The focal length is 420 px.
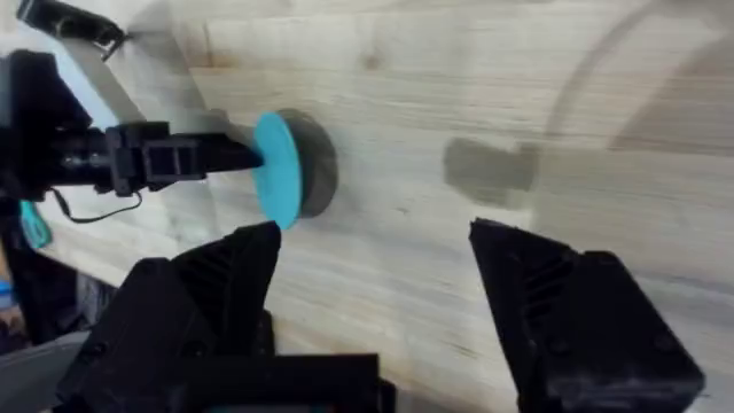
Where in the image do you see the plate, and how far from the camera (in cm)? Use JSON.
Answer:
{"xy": [279, 169], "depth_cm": 40.6}

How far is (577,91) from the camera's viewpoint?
0.283 metres

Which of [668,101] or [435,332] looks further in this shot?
[435,332]

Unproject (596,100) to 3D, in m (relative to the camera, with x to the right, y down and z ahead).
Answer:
(0.150, -0.067, 0.279)

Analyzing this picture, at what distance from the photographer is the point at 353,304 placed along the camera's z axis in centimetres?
44.4

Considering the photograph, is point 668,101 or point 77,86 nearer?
point 668,101

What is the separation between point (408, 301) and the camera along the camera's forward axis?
1.331 ft

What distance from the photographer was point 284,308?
1.652 ft

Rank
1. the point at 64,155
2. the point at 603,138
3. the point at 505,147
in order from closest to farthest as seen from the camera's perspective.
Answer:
1. the point at 603,138
2. the point at 505,147
3. the point at 64,155

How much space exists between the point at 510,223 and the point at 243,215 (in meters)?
0.306

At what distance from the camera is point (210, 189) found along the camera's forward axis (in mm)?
512

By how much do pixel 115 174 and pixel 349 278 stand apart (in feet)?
0.792

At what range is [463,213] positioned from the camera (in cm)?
35.0

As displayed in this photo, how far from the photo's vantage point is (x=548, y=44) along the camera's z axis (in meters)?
0.284

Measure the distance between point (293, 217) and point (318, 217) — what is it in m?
0.049

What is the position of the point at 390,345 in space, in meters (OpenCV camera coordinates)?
(0.019, 0.151, 0.435)

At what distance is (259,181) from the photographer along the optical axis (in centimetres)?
44.8

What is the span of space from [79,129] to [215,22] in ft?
0.564
